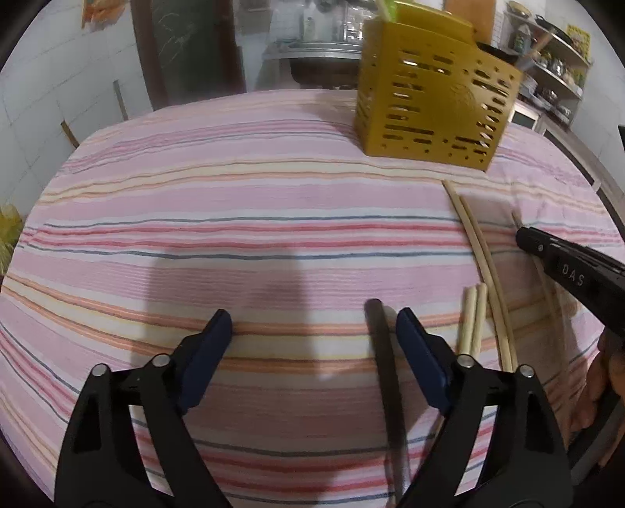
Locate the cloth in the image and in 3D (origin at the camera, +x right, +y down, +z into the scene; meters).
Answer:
(274, 195), at (-0.028, -0.038, 0.171)

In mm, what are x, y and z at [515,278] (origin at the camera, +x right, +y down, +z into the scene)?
(150, 22, 130)

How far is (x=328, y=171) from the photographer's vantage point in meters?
0.19

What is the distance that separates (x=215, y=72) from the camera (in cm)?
108.7

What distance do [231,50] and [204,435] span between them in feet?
5.19

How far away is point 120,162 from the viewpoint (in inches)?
8.23

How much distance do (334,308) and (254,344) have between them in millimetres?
46

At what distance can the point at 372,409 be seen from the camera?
9.3 cm

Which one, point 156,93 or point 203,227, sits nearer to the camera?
point 203,227

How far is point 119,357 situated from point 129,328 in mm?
20

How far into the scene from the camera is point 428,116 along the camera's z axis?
6.83 inches

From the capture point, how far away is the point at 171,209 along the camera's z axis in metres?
0.16

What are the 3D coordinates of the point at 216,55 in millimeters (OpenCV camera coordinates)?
(-559, -1134, 992)

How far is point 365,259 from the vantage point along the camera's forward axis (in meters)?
0.14

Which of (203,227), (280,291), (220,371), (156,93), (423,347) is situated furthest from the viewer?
(156,93)

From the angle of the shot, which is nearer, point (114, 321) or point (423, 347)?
point (423, 347)

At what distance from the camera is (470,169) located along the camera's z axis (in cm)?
20.8

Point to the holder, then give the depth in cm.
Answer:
(434, 106), 16.4 cm

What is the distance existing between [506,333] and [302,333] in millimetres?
127
